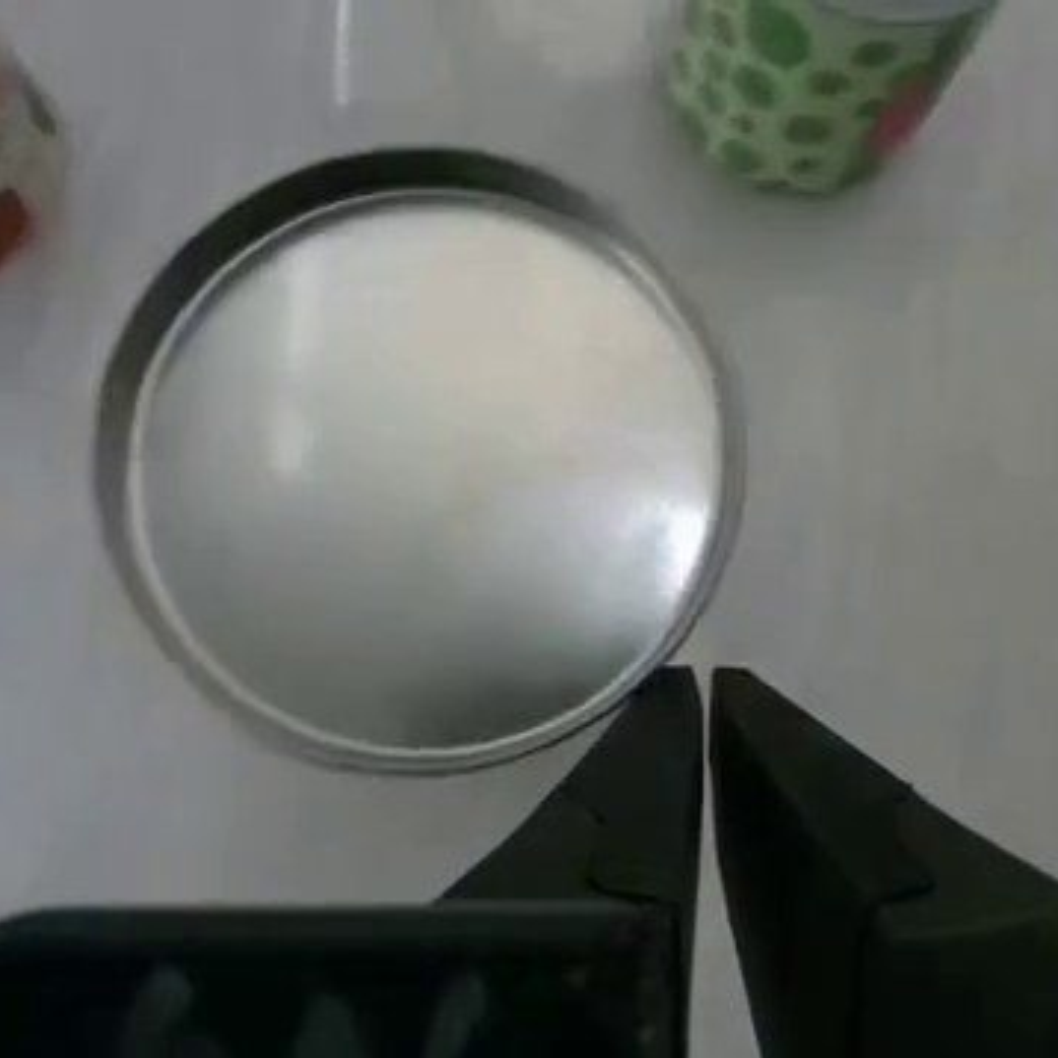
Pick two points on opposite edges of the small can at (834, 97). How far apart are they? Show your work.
Physical size ≈ 5.5 cm
Edges: (672, 97), (938, 97)
Size in pixels = 938 - 672 = 266 px
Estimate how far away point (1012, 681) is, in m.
0.20
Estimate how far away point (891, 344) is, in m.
0.21
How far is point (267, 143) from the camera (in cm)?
20.3
